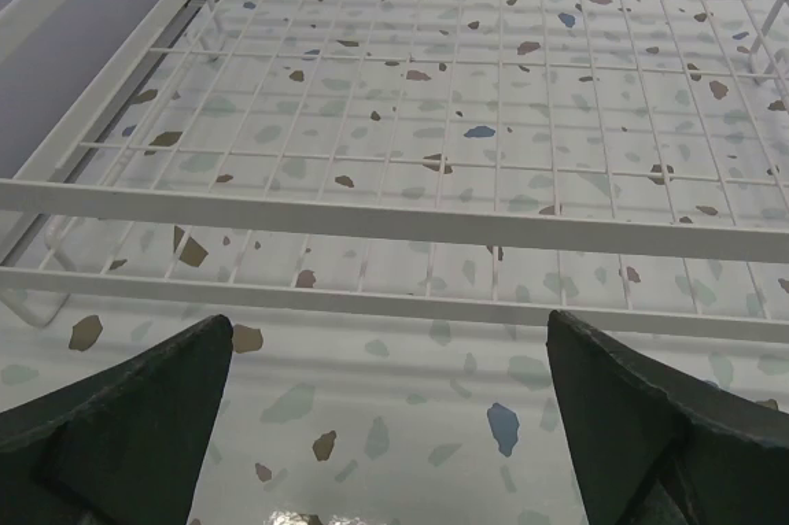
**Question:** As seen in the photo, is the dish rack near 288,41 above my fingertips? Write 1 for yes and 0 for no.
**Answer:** 1

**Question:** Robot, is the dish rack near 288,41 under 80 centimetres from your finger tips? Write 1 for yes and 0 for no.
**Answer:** 1

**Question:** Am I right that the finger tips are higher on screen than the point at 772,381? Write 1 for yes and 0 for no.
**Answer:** 1

